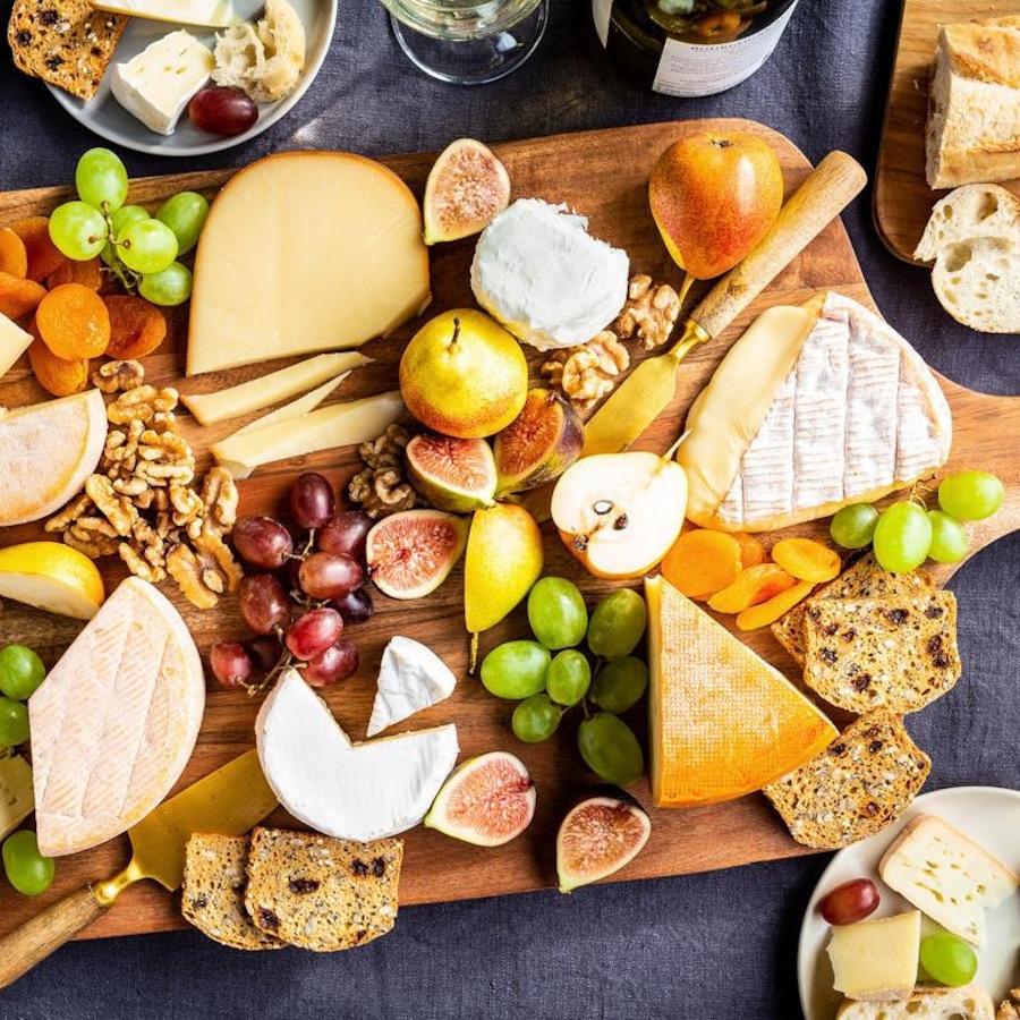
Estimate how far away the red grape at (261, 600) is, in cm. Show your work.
Edge pixels: (264, 573), (264, 636)
True size ≈ 2.6 cm
Apparent size = 636 − 573 = 63 px
Focal length ≈ 1800 px
Distance from the camera = focal length × true size ÷ apparent size = 1800 × 2.6 ÷ 63 = 74.3 cm
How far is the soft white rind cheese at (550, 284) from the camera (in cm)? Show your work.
Edge pixels: (487, 227), (609, 325)
True size ≈ 6.3 cm
Apparent size = √((609 − 487)² + (325 − 227)²) = 156 px
Distance from the camera = focal length × true size ÷ apparent size = 1800 × 6.3 ÷ 156 = 72.7 cm
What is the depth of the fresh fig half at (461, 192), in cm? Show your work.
Edge pixels: (465, 138), (465, 238)
True size ≈ 4.2 cm
Apparent size = 238 − 138 = 100 px
Distance from the camera = focal length × true size ÷ apparent size = 1800 × 4.2 ÷ 100 = 75.6 cm
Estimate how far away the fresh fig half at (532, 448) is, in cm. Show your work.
Edge pixels: (569, 404), (499, 497)
True size ≈ 4.8 cm
Apparent size = √((569 − 499)² + (497 − 404)²) = 116 px
Distance from the camera = focal length × true size ÷ apparent size = 1800 × 4.8 ÷ 116 = 74.5 cm
